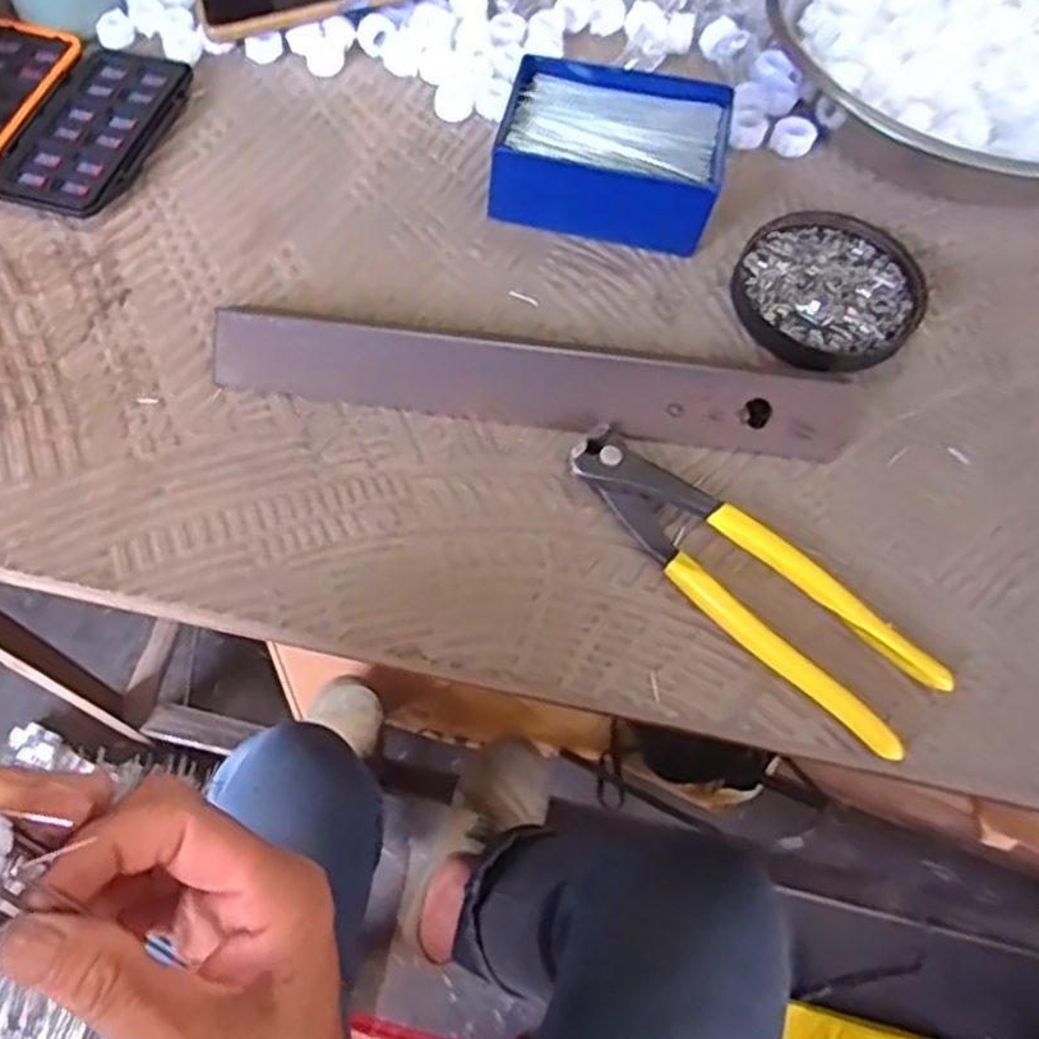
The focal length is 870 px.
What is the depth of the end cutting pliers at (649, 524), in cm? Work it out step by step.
Edge pixels: (571, 472), (896, 734)
Actual size across the view ≈ 17.1 cm
Size in pixels = √((896 − 571)² + (734 − 472)²) = 417 px
Distance = focal length × actual size / size in pixels = 870 × 17.1 / 417 = 35.7 cm
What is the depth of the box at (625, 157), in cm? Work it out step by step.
Edge pixels: (495, 136), (723, 180)
Actual size across the view ≈ 12.1 cm
Size in pixels = √((723 − 495)² + (180 − 136)²) = 232 px
Distance = focal length × actual size / size in pixels = 870 × 12.1 / 232 = 45.4 cm
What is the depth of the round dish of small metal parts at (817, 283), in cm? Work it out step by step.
Edge pixels: (729, 293), (926, 293)
Actual size across the view ≈ 9.8 cm
Size in pixels = 926 − 729 = 197 px
Distance = focal length × actual size / size in pixels = 870 × 9.8 / 197 = 43.3 cm
